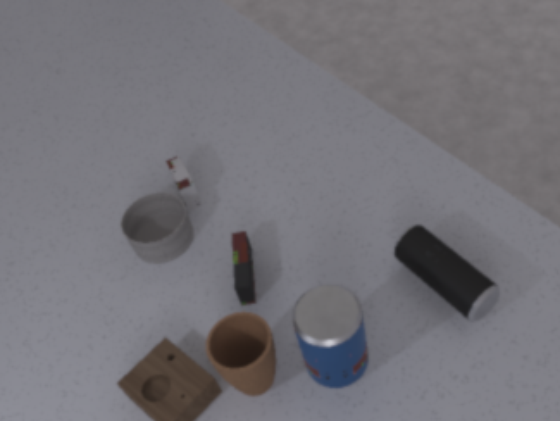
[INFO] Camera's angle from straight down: 41°
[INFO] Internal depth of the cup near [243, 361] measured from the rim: 9 centimeters
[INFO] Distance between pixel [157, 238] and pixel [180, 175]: 9 centimeters
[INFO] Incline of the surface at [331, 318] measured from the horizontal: 0°
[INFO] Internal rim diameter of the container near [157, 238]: 8 centimeters
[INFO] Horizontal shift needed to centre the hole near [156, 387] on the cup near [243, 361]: 11 centimeters
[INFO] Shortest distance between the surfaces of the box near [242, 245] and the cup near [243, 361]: 7 centimeters
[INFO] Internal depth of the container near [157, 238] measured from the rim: 4 centimeters
